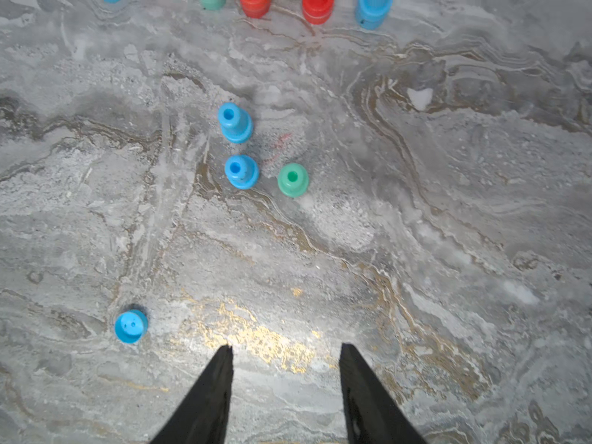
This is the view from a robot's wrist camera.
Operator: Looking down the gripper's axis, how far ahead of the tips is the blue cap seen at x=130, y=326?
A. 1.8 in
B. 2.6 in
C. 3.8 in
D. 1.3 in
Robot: C. 3.8 in
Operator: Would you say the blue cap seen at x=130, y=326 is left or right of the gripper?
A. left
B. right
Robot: A. left
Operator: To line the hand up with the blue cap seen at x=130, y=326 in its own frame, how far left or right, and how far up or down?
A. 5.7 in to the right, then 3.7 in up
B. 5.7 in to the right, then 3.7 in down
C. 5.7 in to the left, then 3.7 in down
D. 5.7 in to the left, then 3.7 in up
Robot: C. 5.7 in to the left, then 3.7 in down
